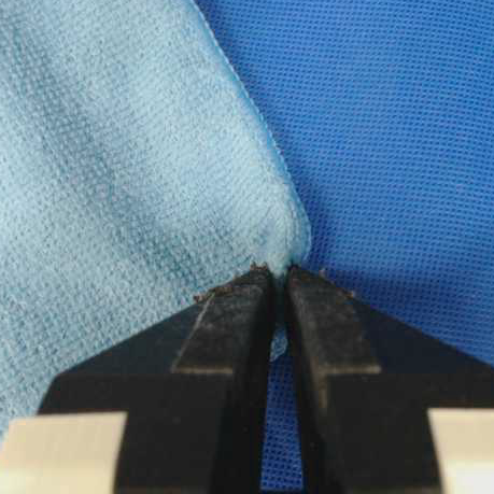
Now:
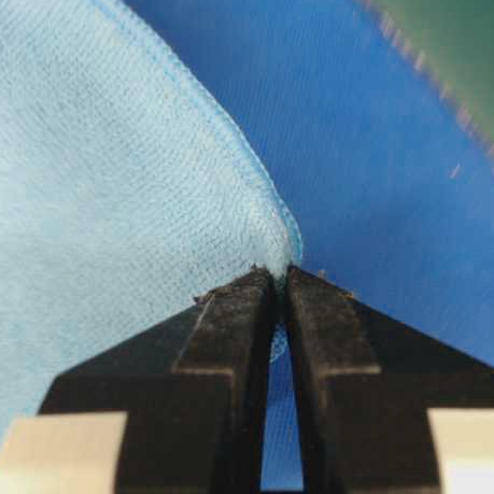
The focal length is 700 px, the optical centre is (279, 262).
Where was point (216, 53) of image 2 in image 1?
out of view
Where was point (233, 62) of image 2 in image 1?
out of view
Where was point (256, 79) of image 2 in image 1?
out of view
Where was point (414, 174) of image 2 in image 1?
out of view
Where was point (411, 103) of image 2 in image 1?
out of view
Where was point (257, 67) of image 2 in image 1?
out of view
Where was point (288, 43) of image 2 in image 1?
out of view
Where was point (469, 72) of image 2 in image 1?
out of view
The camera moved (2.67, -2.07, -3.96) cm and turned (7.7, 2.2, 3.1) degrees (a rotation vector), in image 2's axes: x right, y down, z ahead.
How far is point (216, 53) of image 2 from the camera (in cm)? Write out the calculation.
Match in image 1: out of view, so can't triangulate
Estimated depth ≈ 23.7 cm
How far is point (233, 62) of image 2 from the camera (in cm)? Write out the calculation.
Match in image 1: out of view, so can't triangulate
Estimated depth ≈ 23.6 cm
